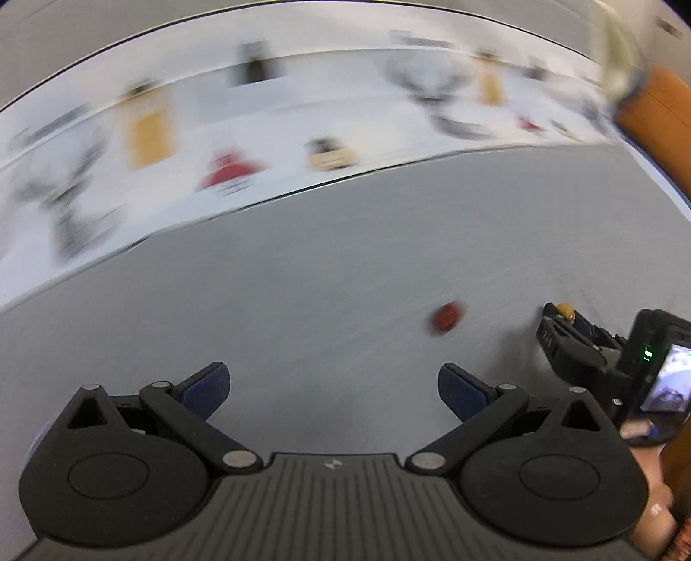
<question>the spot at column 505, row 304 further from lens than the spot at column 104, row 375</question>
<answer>yes</answer>
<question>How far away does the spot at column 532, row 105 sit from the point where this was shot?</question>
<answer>21.2 in</answer>
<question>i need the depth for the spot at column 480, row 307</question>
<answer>11.4 in</answer>
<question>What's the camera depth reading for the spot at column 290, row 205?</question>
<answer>14.3 in</answer>
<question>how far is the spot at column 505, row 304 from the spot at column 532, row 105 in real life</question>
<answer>22.3 in</answer>
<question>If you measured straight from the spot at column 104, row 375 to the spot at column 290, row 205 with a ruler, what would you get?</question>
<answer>10.8 in</answer>
